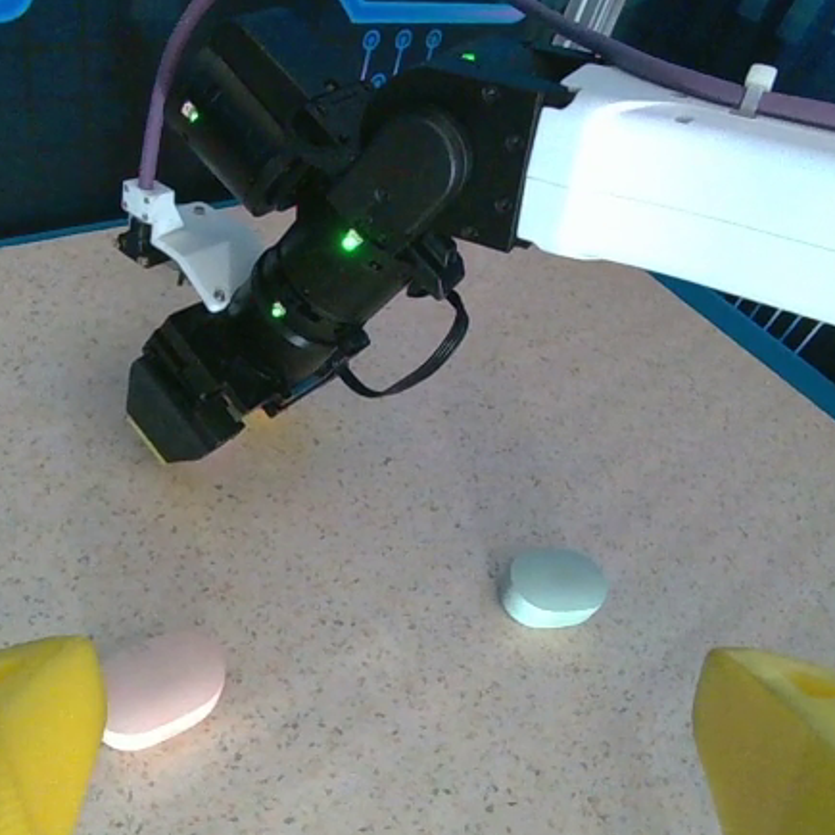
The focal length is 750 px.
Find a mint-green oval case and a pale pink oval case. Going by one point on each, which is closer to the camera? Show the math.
Mint-green oval case: at (553, 586), depth ≈ 41.4 cm
Pale pink oval case: at (164, 684), depth ≈ 32.2 cm
Depths: 32.2 < 41.4
Closer to the camera: pale pink oval case
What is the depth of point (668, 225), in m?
0.244
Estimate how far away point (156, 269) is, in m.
0.551
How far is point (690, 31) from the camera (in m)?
0.701
